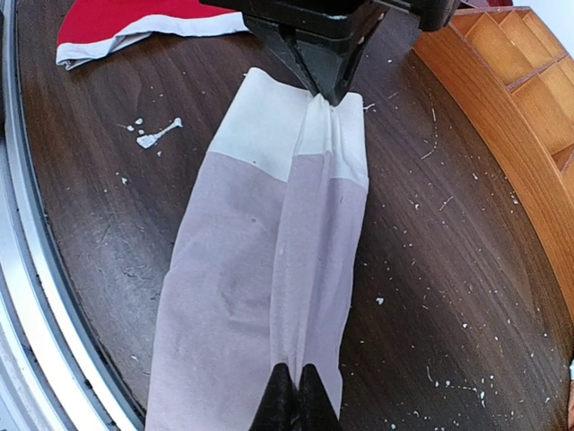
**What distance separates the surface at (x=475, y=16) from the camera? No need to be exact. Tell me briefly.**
Roughly 23 cm from the viewpoint.

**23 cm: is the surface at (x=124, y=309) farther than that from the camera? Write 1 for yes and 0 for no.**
0

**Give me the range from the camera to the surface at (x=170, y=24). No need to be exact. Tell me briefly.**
20 cm or so.

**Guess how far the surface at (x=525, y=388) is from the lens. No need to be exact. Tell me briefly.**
Around 17 cm.

